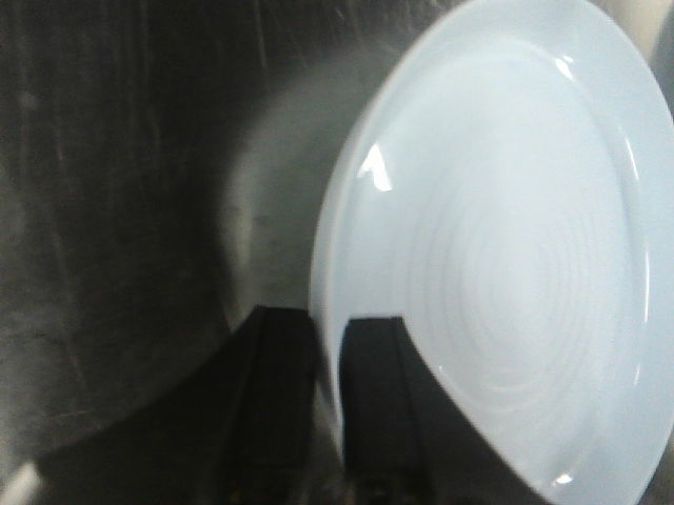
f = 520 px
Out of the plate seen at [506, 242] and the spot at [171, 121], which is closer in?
the spot at [171, 121]
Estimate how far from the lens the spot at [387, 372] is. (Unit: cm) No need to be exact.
~9 centimetres
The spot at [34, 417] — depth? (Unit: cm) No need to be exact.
~14 centimetres
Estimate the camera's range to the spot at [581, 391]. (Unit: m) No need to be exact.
~0.19 metres
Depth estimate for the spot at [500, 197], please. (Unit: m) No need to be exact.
~0.19 metres
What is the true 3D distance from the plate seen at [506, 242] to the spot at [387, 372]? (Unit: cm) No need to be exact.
~12 centimetres
